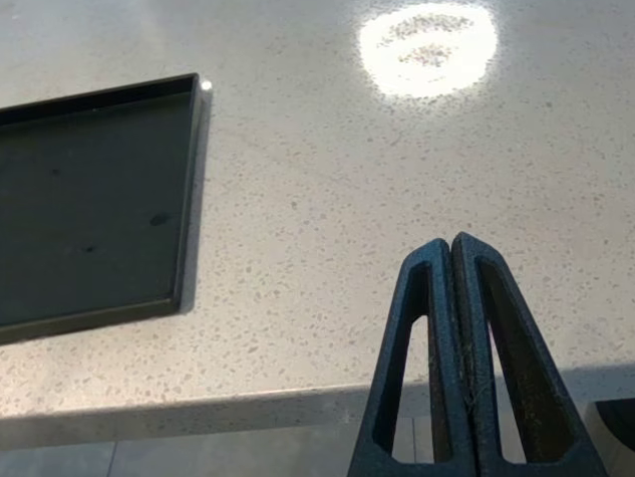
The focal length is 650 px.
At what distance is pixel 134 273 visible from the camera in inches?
16.07

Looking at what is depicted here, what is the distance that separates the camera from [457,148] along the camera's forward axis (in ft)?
1.435

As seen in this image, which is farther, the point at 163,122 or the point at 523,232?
the point at 163,122

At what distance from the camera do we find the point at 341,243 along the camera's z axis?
0.396 m

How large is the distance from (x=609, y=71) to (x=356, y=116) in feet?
0.634

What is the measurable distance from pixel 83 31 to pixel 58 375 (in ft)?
1.341

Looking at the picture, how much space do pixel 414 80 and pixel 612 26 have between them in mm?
171

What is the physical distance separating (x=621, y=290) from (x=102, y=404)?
284mm

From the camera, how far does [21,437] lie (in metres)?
0.367

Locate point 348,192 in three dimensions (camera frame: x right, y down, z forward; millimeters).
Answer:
(21, -30, 427)

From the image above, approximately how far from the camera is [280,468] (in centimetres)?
114.1

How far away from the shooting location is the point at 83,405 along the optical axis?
1.147 ft

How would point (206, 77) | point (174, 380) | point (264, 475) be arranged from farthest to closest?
1. point (264, 475)
2. point (206, 77)
3. point (174, 380)

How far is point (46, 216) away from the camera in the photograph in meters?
0.466

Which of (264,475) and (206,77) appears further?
(264,475)

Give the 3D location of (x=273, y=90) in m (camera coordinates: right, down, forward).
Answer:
(-0.033, -0.116, 0.529)

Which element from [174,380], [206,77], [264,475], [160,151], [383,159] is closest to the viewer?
[174,380]

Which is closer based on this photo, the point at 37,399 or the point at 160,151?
the point at 37,399

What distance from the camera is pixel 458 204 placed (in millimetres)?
400

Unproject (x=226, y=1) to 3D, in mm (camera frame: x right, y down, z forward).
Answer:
(-86, -229, 658)

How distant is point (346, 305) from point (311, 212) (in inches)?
3.31

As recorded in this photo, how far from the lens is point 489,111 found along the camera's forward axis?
0.460m

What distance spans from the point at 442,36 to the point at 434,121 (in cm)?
11.8
